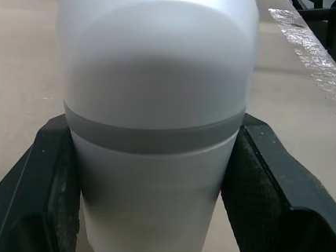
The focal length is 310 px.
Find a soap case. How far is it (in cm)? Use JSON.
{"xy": [154, 115], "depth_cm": 6.1}
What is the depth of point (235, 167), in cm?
7.5
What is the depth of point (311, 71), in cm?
24.8
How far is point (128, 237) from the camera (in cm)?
8.4
